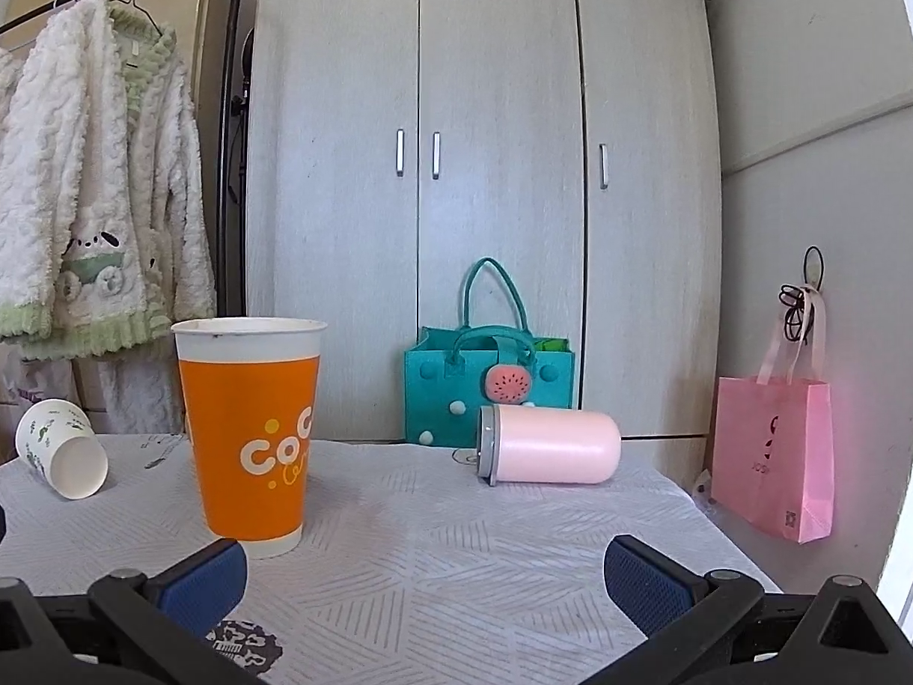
[request] Mirror this picture across its vertical midline: is the orange paper cup now left or right of centre?
[1] right
[2] left
[reply] [1] right
[request] If this photo were rotated 180 degrees, which side of the pink tumbler would the orange paper cup be on: left or right?
[1] right
[2] left
[reply] [1] right
[request] If a lamp at the camera lit two equally pale objects, which would get more light, the pink tumbler or the orange paper cup?
[1] the orange paper cup
[2] the pink tumbler
[reply] [1] the orange paper cup
[request] If the pink tumbler gets picked up only if it is not closer to the camera than the orange paper cup, does the pink tumbler get picked up?
[1] no
[2] yes
[reply] [2] yes
